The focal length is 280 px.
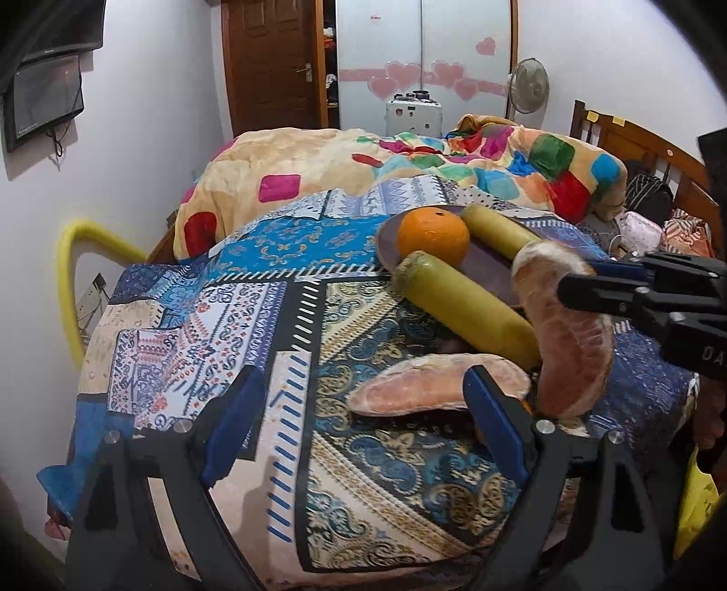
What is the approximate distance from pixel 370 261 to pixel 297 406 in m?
0.163

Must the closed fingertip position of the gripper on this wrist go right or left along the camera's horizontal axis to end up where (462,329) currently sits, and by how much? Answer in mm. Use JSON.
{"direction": "right", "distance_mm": 64}

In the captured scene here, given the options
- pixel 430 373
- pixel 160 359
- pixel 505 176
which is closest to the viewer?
pixel 430 373

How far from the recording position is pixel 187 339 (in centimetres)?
20.7

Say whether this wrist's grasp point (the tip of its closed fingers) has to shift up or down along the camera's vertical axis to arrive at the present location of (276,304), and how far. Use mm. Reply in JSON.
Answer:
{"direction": "up", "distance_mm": 25}

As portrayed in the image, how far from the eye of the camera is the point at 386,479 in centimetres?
12.3

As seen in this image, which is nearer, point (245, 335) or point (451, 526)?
point (451, 526)

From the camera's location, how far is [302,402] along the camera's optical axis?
0.167 metres

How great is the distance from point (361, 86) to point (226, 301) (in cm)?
203.7

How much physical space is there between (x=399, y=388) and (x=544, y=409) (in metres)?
0.096

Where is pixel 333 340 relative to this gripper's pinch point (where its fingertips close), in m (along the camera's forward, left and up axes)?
(0.076, 0.023, 0.000)

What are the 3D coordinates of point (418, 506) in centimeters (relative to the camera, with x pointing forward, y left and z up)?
(10.9, -2.7, -10.7)

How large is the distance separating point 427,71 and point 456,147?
1.189m

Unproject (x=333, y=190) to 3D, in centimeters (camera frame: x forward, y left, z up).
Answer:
(52.0, 6.2, 20.2)

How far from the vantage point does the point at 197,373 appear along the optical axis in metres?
0.180

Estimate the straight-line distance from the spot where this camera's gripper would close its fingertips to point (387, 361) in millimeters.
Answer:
64

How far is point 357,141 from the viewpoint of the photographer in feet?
2.650

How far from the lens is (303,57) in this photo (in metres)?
1.782

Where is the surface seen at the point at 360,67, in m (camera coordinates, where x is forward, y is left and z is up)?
(1.517, 0.033, 1.617)

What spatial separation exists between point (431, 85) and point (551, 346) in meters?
2.203

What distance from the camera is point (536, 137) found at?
64.9 centimetres

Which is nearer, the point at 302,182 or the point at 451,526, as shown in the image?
the point at 451,526

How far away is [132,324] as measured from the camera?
1.100 feet

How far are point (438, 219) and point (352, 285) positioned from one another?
97mm

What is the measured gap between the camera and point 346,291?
249 millimetres

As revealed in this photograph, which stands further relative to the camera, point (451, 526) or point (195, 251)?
point (195, 251)

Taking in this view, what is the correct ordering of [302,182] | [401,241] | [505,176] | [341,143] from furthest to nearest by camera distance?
[341,143], [505,176], [302,182], [401,241]
